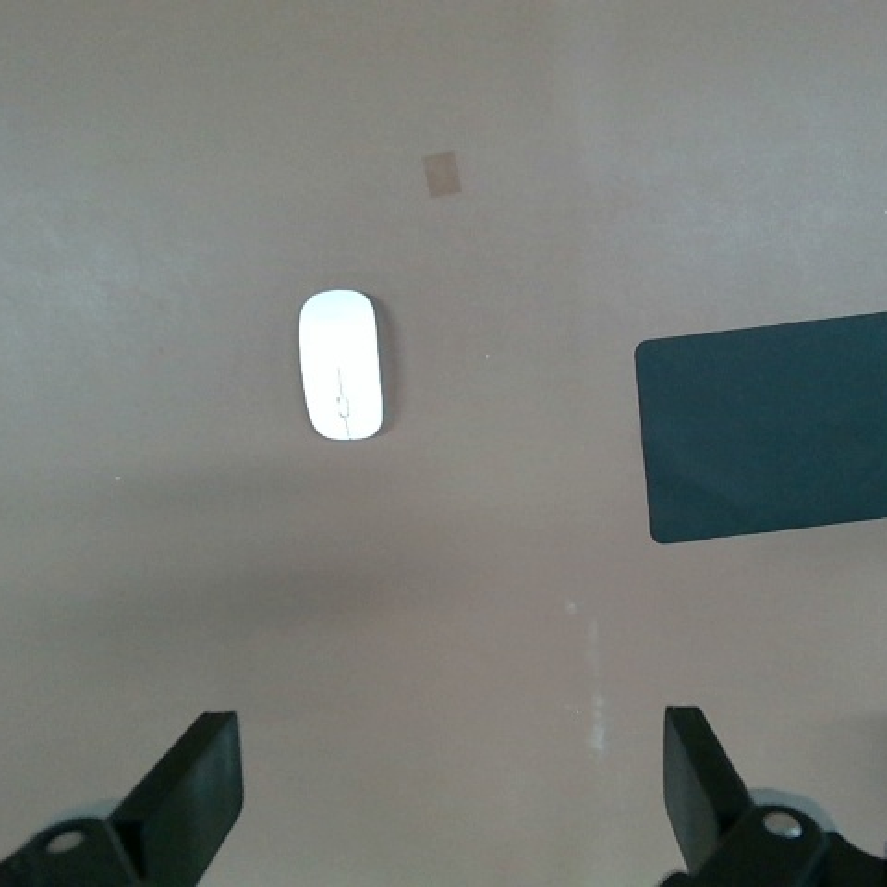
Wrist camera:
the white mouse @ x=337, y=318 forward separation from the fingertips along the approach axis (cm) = 38.4
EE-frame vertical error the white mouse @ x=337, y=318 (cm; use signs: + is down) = -12.8
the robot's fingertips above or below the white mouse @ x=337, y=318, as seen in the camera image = below
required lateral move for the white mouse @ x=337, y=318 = left
